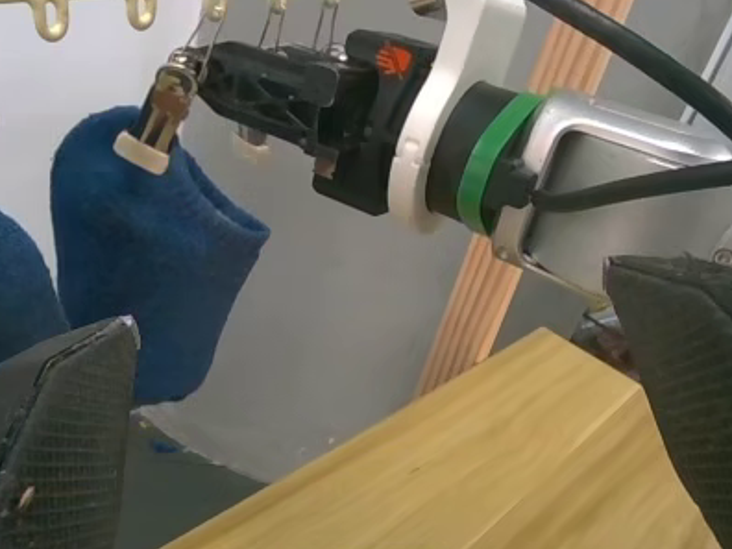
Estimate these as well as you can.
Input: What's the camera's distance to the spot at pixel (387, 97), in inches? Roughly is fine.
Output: Its depth is about 9 inches.
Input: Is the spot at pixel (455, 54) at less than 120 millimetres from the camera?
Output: No.
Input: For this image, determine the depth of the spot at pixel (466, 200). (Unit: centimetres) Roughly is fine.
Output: Approximately 23 centimetres.
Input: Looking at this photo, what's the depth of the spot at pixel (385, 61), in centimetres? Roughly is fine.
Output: It's about 24 centimetres away.
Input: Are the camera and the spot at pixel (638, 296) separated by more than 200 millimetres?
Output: No.
